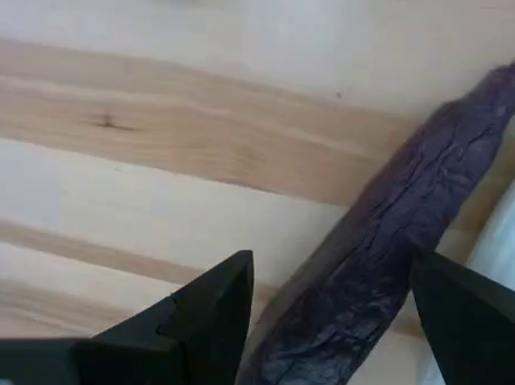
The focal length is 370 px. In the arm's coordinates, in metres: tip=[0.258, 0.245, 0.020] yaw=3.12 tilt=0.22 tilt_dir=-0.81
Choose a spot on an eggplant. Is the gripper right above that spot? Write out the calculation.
Eggplant: pixel (410, 212)
Spot straight below the gripper: (334, 265)
Offset right in the image: about 0.022 m
Offset up in the image: about 0.016 m
Image right, in the arm's axes = (cos(yaw), sin(yaw)) = (cos(3.12), sin(3.12)) = (-1.000, 0.022)
Image up, in the arm's axes = (-sin(yaw), cos(yaw)) = (-0.022, -1.000)
Move = offset right * image right + offset up * image up = 0.022 * (-1.000, 0.022) + 0.016 * (-0.022, -1.000) = (-0.022, -0.016) m
Target = tip + move = (0.258, 0.245) + (-0.022, -0.016) = (0.236, 0.229) m
Length of the move = sqrt((-0.022)^2 + (-0.016)^2) = 0.027 m
Lined up (within 0.02 m)? 0.027 >= 0.02, so no
